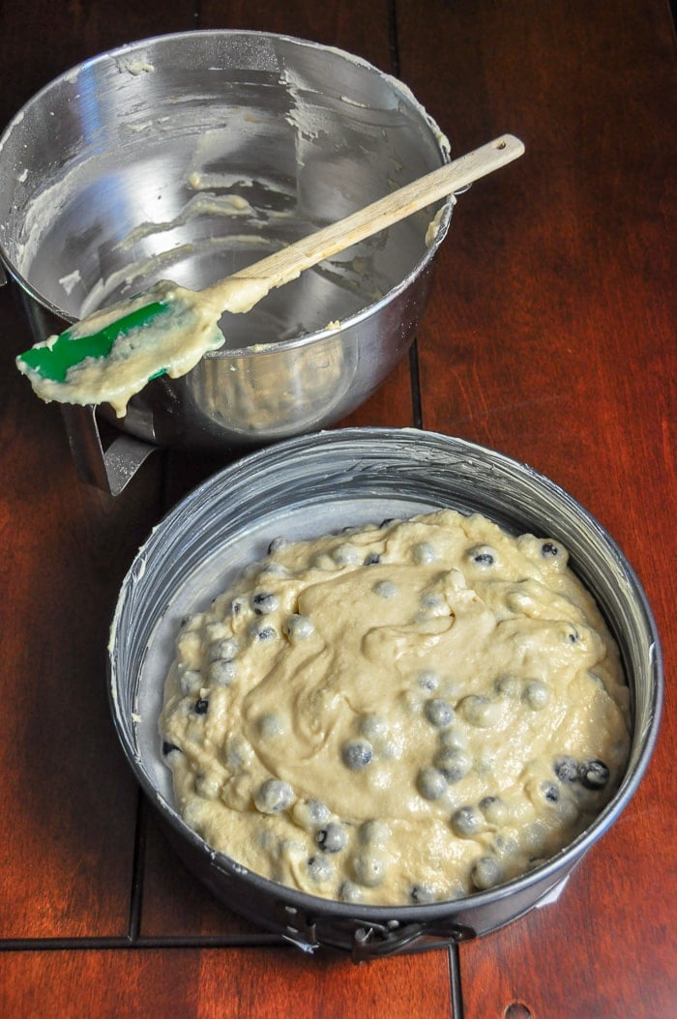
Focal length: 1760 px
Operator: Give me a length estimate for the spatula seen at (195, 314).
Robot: Roughly 26.0 cm.
